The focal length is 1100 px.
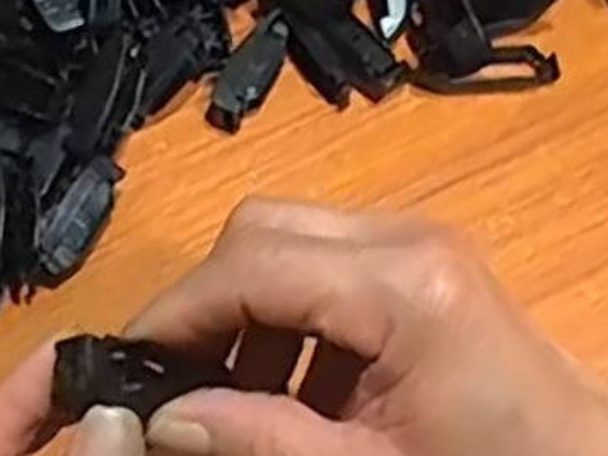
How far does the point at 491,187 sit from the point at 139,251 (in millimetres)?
137

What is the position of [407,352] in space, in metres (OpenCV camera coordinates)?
(0.024, 0.029, 0.258)

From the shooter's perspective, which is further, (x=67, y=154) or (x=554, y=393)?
(x=67, y=154)

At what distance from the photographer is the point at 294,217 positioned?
0.943ft

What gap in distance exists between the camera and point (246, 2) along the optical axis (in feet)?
1.541

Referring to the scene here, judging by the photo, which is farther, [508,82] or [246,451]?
[508,82]

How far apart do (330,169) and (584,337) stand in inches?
4.49

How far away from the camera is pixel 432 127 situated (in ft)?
1.446

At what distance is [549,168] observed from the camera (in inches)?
17.09

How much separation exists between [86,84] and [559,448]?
242mm

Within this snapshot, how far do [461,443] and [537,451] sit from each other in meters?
0.018

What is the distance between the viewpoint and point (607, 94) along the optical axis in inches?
17.61

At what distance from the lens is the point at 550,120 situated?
443 mm

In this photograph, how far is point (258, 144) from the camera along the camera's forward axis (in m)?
0.440

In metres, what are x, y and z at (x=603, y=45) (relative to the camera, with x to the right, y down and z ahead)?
(0.123, -0.075, 0.463)

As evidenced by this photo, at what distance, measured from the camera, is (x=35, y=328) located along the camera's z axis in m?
0.396

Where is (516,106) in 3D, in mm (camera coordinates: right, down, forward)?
(85, -48, 445)

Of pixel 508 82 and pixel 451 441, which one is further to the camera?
pixel 508 82

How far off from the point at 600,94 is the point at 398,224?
0.674 ft

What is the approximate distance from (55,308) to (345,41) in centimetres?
15.6

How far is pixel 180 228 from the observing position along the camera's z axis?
418 millimetres
